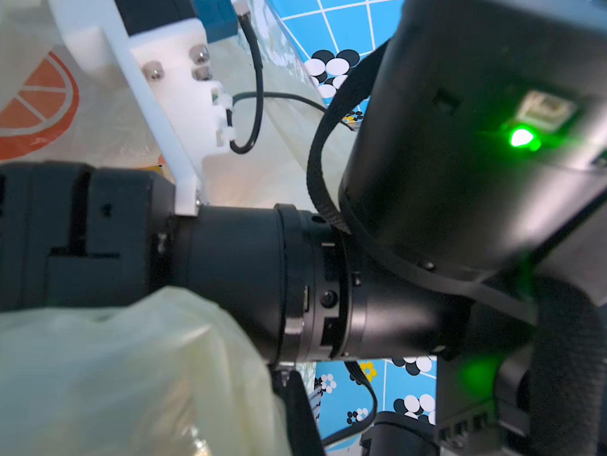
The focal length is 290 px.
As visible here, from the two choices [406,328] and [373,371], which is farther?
[373,371]

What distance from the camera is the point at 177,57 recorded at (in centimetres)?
10.0

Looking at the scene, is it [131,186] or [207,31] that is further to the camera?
[207,31]

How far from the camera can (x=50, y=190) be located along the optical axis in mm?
66

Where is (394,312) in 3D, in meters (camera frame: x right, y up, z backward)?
(0.031, -0.027, -0.105)

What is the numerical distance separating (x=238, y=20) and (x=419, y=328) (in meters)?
0.136

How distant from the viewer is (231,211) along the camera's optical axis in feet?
0.325

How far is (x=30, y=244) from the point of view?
0.064 meters

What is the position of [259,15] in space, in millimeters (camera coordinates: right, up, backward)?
(-74, 325, -463)

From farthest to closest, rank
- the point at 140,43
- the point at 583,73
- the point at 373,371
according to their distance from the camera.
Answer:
the point at 373,371, the point at 140,43, the point at 583,73

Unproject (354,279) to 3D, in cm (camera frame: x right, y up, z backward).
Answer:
(1.7, -1.6, -10.0)

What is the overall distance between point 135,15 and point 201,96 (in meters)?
0.031

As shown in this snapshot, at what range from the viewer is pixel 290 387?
0.276ft

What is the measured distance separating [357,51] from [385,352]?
0.664 meters

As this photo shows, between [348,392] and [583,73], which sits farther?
[348,392]

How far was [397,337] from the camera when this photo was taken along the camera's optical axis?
4.25 inches

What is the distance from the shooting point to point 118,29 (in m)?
0.091

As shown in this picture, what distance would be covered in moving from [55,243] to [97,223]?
11mm

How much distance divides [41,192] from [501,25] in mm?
101

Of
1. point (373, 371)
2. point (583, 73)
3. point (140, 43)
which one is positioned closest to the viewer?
point (583, 73)

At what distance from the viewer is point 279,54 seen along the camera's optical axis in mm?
530

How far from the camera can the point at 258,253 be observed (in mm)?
93

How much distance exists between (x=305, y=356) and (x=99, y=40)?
0.123 m
